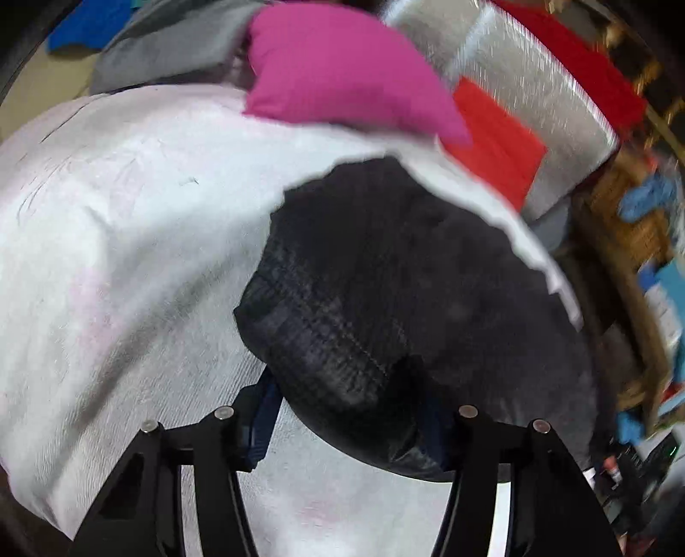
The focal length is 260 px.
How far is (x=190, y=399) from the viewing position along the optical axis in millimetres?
107

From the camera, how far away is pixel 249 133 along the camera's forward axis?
0.24 meters

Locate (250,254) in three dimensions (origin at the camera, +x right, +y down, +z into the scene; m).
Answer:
(-0.061, -0.026, 0.166)

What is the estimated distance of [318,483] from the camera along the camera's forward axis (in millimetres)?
113

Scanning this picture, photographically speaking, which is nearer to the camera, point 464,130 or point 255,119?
point 255,119

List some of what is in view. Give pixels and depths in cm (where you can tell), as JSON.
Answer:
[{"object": "pink pillow", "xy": [343, 69], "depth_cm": 26.1}, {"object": "white bedsheet", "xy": [107, 240]}, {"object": "black garment", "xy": [385, 300]}]

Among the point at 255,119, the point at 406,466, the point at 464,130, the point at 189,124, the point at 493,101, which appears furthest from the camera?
the point at 493,101

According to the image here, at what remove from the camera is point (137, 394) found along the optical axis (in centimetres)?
9.4

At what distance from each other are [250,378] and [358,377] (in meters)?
0.06

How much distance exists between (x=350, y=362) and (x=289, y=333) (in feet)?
0.10

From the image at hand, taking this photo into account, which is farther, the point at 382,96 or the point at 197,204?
the point at 382,96

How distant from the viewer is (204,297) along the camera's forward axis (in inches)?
5.38

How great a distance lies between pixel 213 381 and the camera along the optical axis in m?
0.12

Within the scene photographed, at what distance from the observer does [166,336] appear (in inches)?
4.57

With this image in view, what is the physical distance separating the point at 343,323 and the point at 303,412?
48 millimetres

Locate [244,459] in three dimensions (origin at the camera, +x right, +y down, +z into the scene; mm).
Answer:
(-30, 50, 64)

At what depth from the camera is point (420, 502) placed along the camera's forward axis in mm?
127

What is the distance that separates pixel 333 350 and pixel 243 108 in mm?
348
